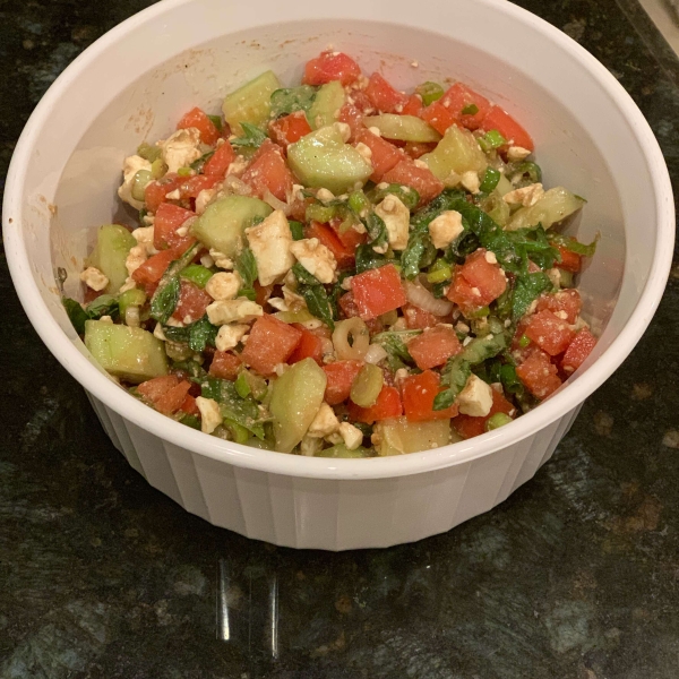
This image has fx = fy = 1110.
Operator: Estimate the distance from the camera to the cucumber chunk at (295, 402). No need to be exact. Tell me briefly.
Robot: The cucumber chunk at (295, 402) sits about 14 in away.
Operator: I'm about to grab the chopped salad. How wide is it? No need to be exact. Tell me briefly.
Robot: I'd estimate 7 in.
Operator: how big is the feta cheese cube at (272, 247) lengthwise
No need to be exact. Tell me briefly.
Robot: Maybe 1 in.
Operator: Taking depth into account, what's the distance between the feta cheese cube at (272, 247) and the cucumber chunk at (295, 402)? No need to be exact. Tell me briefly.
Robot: roughly 2 in
